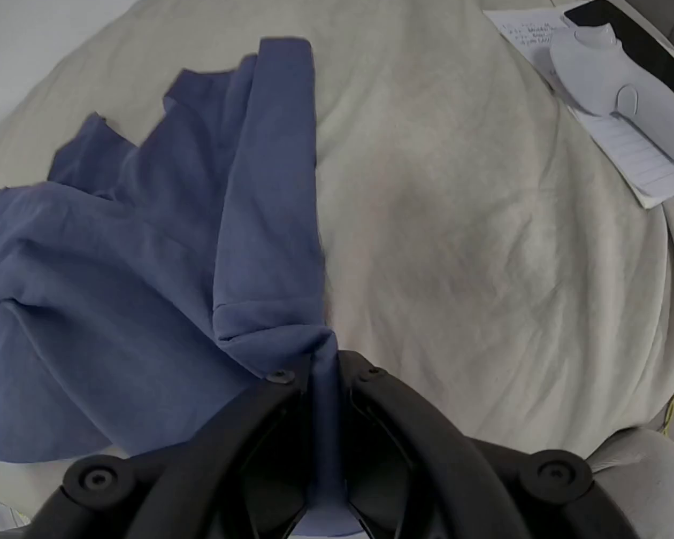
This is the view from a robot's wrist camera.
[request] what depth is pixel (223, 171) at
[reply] roughly 6.8 in
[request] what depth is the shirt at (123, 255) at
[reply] roughly 6.4 in
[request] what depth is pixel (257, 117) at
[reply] roughly 6.5 in
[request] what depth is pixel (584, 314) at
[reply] roughly 4.5 in
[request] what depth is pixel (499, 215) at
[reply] roughly 5.4 in
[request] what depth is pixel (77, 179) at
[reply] roughly 7.7 in
